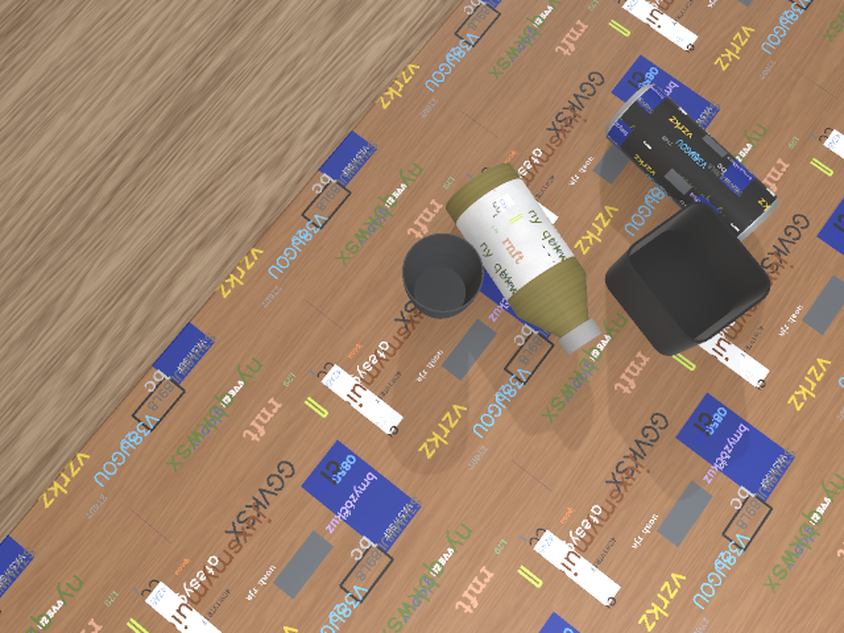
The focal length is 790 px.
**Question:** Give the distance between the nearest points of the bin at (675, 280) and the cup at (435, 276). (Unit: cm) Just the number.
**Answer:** 10.1

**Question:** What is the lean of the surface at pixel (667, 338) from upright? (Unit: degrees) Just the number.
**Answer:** 0

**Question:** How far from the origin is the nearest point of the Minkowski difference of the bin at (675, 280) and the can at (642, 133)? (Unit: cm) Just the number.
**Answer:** 0.5

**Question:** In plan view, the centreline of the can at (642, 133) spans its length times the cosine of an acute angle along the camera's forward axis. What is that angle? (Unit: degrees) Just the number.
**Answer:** 47

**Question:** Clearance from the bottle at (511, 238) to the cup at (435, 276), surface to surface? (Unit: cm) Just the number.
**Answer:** 0.9

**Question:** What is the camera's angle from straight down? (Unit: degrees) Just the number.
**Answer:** 11

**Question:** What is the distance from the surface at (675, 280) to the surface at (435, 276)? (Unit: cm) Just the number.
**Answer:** 18.7

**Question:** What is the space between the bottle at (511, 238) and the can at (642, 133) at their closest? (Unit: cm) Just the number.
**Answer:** 8.0

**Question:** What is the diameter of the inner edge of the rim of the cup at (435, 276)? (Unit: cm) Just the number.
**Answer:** 5.5

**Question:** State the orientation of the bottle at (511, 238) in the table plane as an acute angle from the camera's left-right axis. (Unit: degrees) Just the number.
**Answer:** 58

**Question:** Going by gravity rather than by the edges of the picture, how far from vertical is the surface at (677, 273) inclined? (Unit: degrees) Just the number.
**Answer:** 90

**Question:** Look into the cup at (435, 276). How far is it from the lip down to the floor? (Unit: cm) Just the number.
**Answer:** 6.1

